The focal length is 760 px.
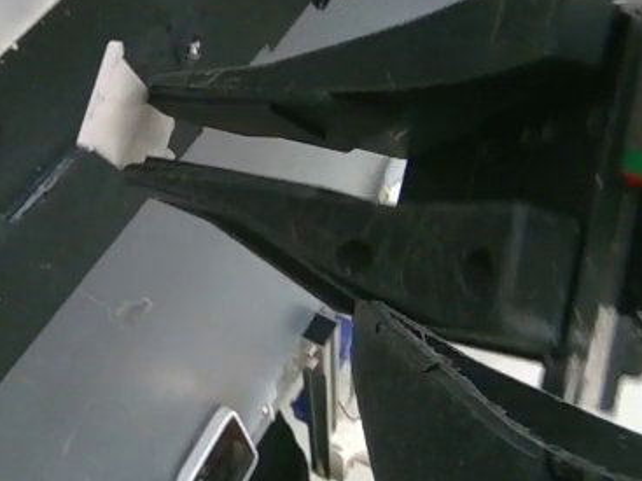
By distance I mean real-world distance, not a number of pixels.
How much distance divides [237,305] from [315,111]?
394 mm

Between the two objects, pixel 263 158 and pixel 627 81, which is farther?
pixel 263 158

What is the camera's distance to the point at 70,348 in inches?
14.80

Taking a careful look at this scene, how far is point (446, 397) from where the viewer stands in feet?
0.34

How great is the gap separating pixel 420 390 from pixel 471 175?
8.0 centimetres

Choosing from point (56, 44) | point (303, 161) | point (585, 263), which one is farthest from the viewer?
point (303, 161)

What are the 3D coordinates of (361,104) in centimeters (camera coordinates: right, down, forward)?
(0.9, -3.2, 18.0)

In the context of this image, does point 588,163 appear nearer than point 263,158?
Yes

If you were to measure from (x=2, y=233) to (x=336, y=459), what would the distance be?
80.5cm

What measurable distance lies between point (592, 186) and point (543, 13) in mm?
32

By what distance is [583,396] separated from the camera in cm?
13.8

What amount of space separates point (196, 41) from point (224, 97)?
188 mm

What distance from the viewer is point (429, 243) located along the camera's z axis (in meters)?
0.15

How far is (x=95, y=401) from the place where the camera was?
0.42m

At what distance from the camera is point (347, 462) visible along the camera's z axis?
1032 mm

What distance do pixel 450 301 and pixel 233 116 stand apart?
8.8 cm

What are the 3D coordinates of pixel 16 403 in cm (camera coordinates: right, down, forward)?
(-14.6, 7.9, 34.7)

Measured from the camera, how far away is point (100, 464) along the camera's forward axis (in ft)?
1.51

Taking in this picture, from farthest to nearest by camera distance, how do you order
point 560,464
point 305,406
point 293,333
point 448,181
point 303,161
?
point 305,406, point 293,333, point 303,161, point 448,181, point 560,464

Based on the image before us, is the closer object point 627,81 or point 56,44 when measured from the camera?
point 627,81

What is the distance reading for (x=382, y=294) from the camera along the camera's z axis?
0.16 m

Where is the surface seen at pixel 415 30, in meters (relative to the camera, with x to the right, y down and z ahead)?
(0.019, -0.045, 0.166)

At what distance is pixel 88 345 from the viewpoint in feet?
1.28
